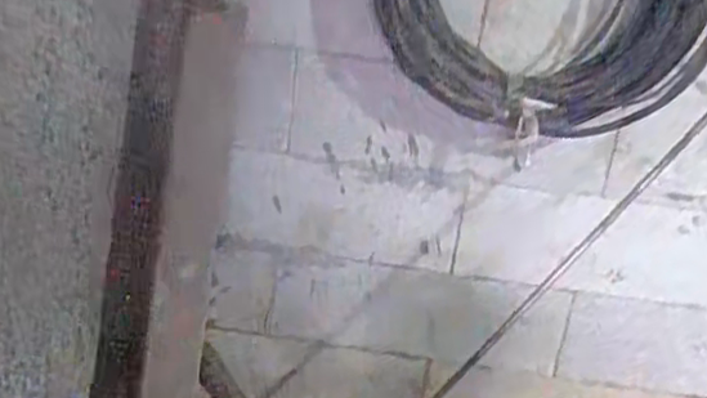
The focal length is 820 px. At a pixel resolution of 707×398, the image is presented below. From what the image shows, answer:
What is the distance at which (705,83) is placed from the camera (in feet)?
4.347

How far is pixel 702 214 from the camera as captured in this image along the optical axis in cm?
150.6

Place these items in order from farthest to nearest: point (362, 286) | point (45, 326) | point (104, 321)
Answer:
point (362, 286) → point (104, 321) → point (45, 326)

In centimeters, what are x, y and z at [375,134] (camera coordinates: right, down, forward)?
(3.7, -11.0, 143.7)

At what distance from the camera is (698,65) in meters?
1.321

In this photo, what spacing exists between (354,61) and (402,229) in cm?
33.5

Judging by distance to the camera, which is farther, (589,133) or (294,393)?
(294,393)

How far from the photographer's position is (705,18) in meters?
1.300

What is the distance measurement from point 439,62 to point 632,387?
2.512ft

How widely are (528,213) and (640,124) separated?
242mm

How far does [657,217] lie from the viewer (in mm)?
1500

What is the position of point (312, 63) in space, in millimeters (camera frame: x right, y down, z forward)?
(-72, -233, 1452)

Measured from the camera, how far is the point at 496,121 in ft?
4.569

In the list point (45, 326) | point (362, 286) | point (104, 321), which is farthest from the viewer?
point (362, 286)

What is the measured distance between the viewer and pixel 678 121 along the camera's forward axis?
135.6 cm

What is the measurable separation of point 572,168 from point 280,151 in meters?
0.517

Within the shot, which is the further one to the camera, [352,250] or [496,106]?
[352,250]

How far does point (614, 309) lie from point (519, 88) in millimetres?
514

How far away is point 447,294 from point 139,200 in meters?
0.604

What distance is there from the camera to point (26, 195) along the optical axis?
3.782 feet

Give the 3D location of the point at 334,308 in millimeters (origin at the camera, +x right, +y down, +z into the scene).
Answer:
(-39, 220, 1642)

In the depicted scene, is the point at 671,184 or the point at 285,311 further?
the point at 285,311

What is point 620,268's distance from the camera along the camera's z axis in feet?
5.040
